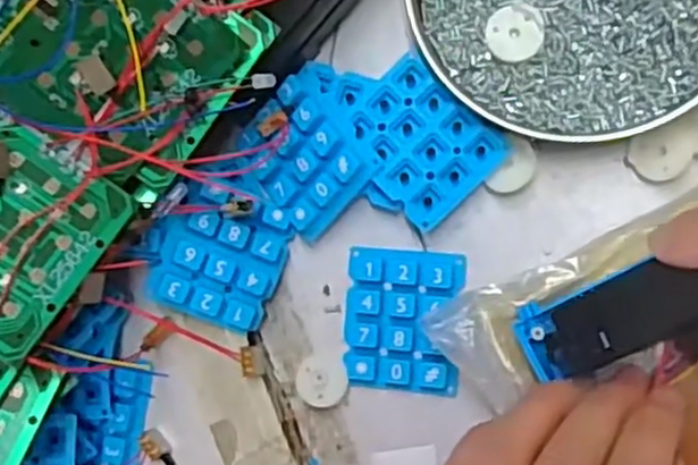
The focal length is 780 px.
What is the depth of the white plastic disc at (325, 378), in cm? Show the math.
Endpoints: (321, 353), (321, 408)
Real size ≈ 2.4 cm
Size in pixels = 408 - 353 = 55 px
Distance from the camera = focal length * real size / size in pixels = 780 * 2.4 / 55 = 34.0 cm
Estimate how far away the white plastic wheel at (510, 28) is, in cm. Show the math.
Endpoints: (484, 32), (544, 32)
Real size ≈ 2.4 cm
Size in pixels = 544 - 484 = 60 px
Distance from the camera = focal length * real size / size in pixels = 780 * 2.4 / 60 = 31.2 cm
